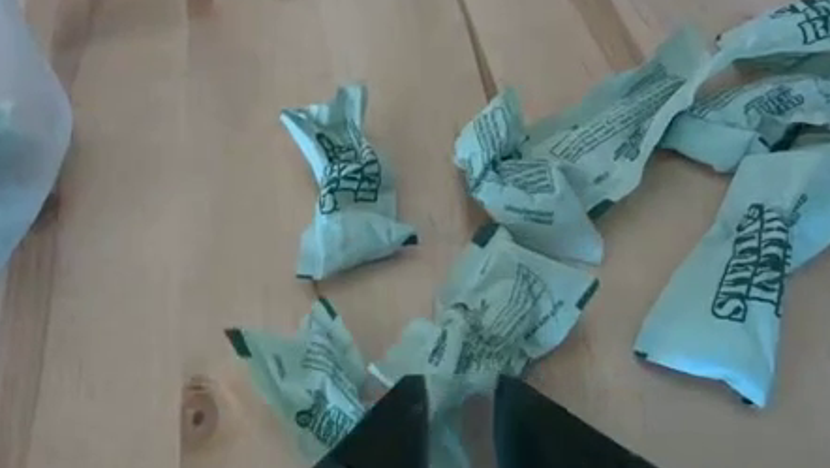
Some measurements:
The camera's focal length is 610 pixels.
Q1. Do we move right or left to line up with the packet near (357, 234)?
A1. From what I can see, left.

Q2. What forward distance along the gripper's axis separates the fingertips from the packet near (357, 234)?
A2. The packet near (357, 234): 3.7 cm.

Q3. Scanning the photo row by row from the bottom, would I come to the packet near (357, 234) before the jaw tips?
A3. No.

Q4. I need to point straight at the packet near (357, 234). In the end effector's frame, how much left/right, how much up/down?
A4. You'd move 2.1 cm left and 2.2 cm up.

